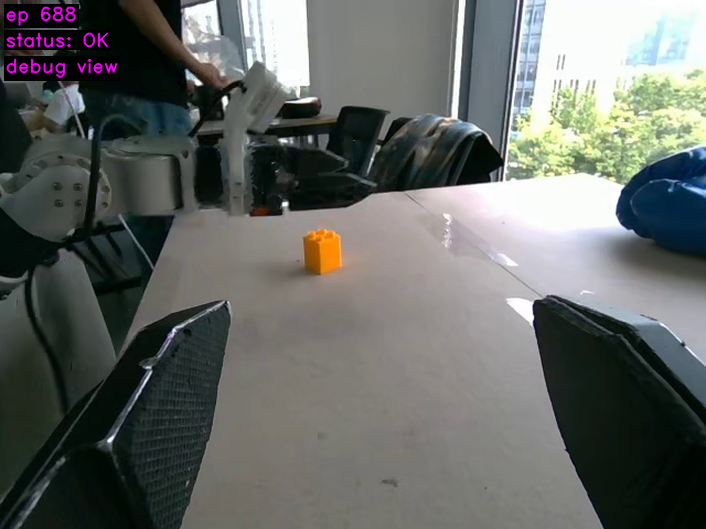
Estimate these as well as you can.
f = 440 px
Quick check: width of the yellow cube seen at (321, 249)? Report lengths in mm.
~42 mm.
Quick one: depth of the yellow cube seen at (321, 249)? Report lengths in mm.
~478 mm.
